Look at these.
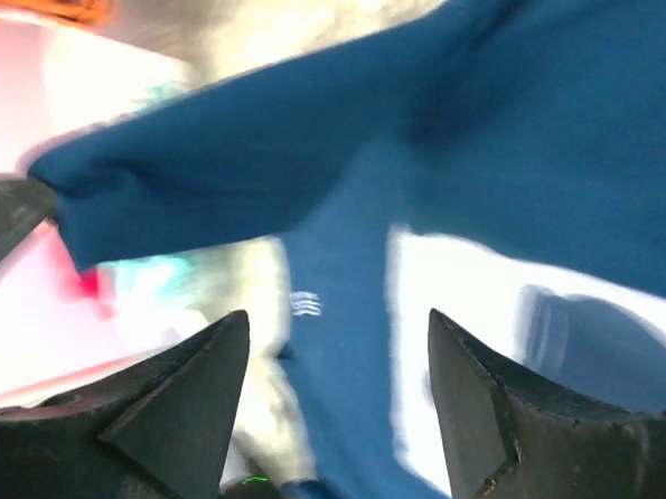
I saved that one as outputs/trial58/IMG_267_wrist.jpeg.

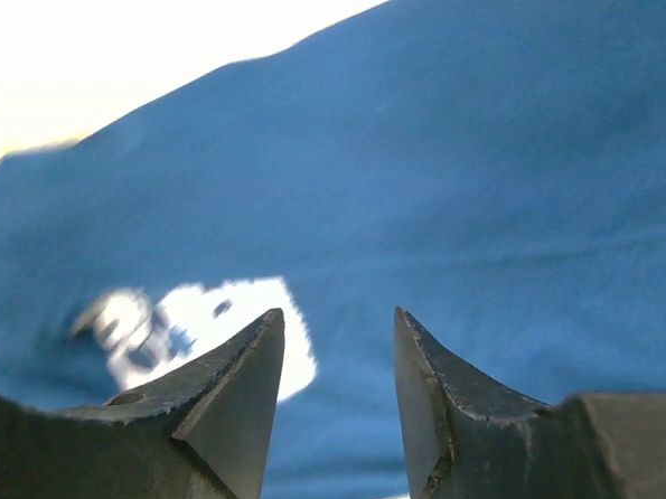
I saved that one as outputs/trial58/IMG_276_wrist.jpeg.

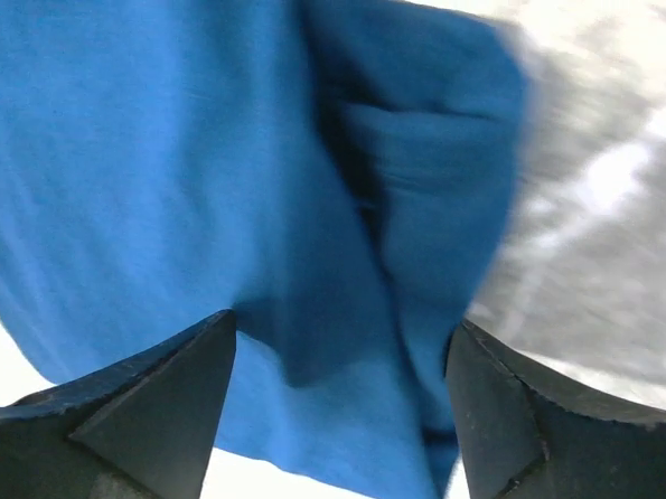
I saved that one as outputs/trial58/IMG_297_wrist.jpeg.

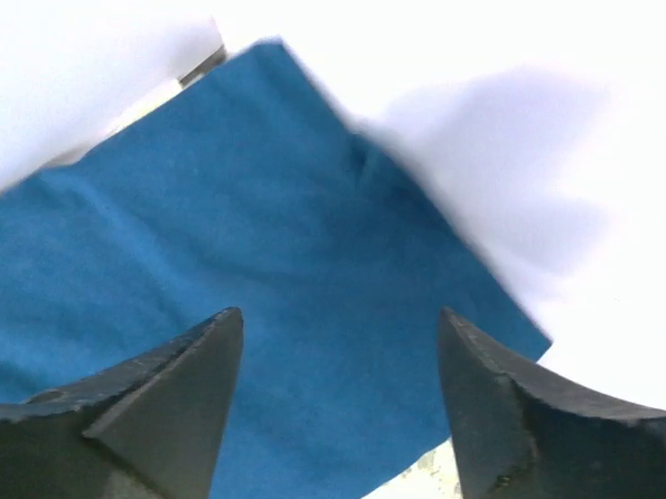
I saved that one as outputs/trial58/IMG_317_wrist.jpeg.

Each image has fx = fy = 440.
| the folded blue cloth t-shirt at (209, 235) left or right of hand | left |
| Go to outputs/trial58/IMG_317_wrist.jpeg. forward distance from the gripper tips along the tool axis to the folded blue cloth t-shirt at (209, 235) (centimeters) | 8 |
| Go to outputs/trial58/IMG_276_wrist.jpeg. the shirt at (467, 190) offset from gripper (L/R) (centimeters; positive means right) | 7 |
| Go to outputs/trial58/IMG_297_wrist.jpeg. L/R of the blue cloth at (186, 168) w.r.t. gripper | left |
